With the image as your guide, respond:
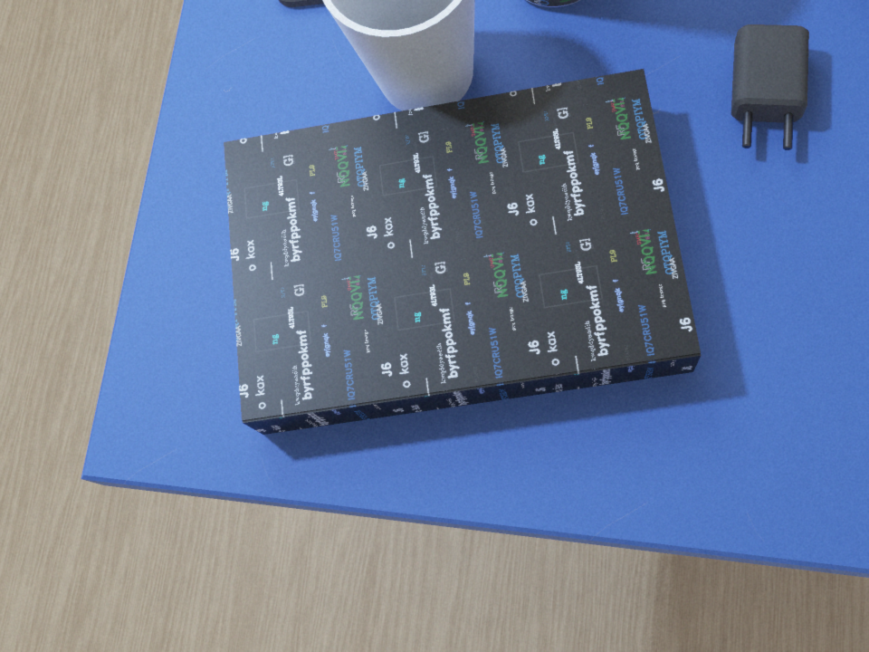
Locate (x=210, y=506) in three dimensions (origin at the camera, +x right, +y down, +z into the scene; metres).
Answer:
(-0.288, 0.232, 1.315)

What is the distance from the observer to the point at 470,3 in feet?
1.497

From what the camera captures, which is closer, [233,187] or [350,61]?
[233,187]

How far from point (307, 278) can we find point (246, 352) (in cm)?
4.5

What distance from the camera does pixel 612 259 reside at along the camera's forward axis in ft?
1.520

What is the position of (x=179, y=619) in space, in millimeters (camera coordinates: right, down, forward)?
(-320, 368, 1281)

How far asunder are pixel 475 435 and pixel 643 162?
0.149 meters

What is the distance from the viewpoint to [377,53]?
1.517 ft

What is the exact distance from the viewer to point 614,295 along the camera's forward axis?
0.459 meters

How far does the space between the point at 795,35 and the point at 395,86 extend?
195 mm

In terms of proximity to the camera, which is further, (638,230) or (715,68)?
(715,68)

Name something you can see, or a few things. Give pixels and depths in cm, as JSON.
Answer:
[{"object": "book", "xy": [455, 256], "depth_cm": 47.4}]

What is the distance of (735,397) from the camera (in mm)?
471

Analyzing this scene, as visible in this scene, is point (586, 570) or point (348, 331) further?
point (586, 570)

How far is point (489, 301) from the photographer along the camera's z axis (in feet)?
1.529

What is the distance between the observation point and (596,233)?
468mm

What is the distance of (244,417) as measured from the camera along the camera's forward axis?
1.531ft

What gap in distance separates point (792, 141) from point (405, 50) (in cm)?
19.0
